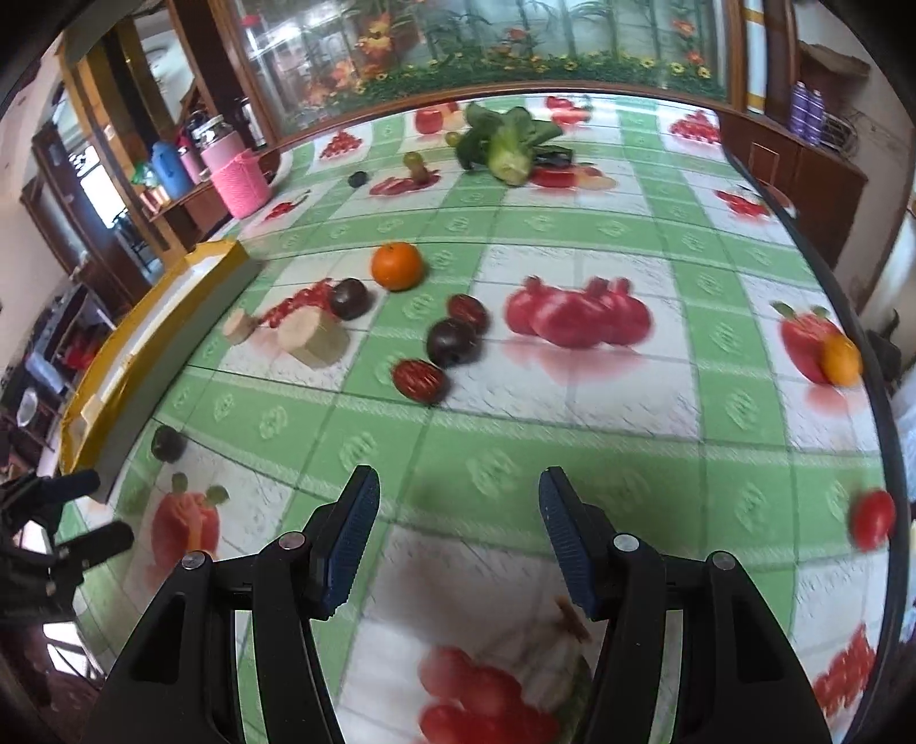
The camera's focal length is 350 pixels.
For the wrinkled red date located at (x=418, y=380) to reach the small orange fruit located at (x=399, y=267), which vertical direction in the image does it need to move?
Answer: Up
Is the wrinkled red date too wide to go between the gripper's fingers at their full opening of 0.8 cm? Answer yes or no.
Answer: Yes
